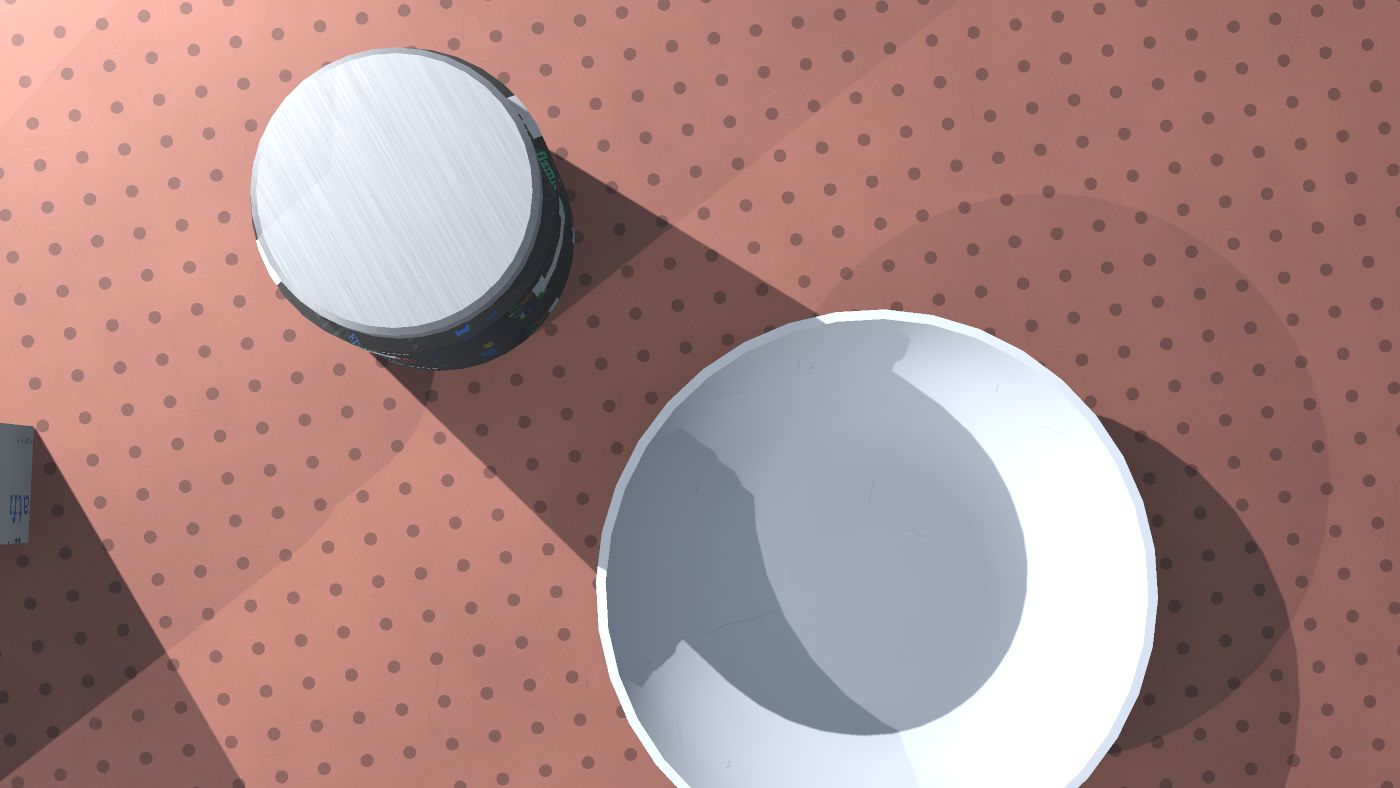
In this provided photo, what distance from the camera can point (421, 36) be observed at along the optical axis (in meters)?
0.752

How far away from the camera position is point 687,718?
0.723m

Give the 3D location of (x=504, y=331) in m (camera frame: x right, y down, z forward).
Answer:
(-0.058, -0.019, 0.683)

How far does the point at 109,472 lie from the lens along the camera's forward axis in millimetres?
745

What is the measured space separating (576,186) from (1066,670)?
0.727 feet

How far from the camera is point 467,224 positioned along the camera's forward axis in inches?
24.72

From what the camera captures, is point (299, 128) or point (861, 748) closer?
point (299, 128)

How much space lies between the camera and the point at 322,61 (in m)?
0.751

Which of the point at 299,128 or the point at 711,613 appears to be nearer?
the point at 299,128

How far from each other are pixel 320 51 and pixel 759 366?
17.9cm

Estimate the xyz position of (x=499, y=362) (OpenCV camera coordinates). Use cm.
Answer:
(-6.5, -1.0, 74.7)

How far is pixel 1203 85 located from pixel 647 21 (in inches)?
7.21

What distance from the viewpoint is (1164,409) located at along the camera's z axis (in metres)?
0.747

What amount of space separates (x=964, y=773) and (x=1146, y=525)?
98 mm

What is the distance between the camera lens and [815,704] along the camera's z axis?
73.8 centimetres

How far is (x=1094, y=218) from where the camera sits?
749 millimetres

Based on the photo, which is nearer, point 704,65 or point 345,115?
point 345,115
